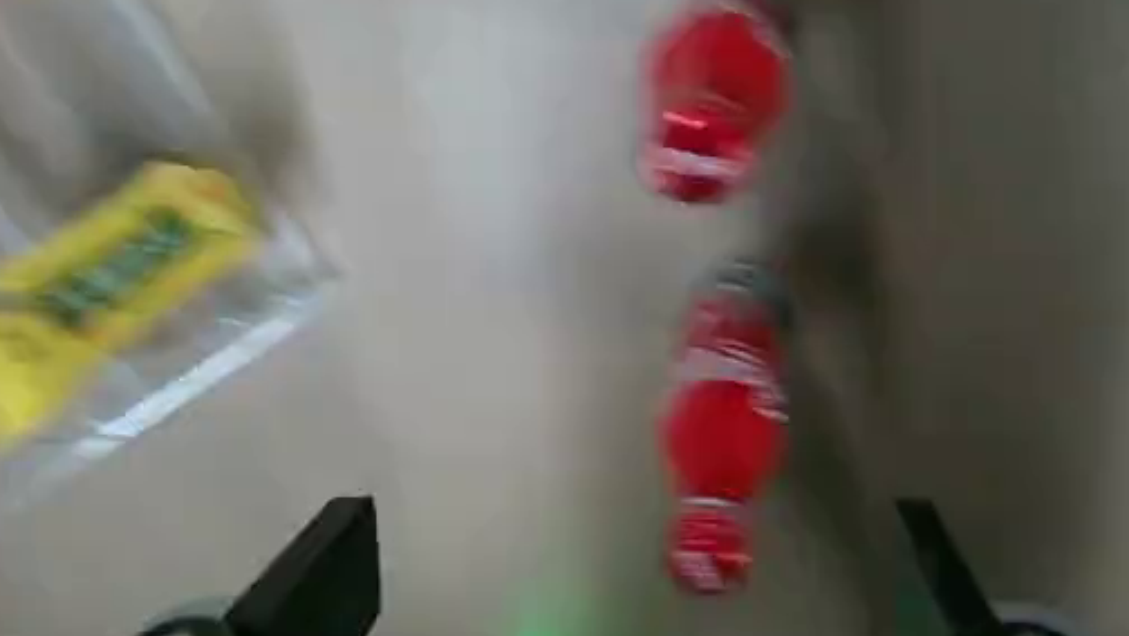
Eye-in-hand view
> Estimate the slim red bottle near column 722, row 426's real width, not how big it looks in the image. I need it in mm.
It's about 51 mm across.
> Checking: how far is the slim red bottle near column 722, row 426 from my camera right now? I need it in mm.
Estimated at 350 mm.
